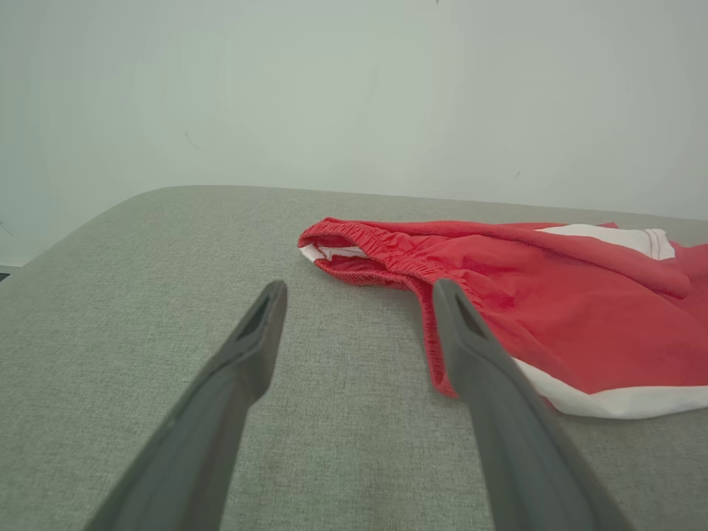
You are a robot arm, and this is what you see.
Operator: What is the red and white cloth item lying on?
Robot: A grey fabric-like surface.
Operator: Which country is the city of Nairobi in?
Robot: Nairobi is in Kenya.
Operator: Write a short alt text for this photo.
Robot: Gripper facing a red and white garment
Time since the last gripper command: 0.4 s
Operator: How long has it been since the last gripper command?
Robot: 0.4 s
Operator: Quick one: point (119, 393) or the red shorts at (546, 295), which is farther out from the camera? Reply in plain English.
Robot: From the camera's viewpoint, the farther of the red shorts at (546, 295) and point (119, 393) is the red shorts at (546, 295).
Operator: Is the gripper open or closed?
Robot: It is open.
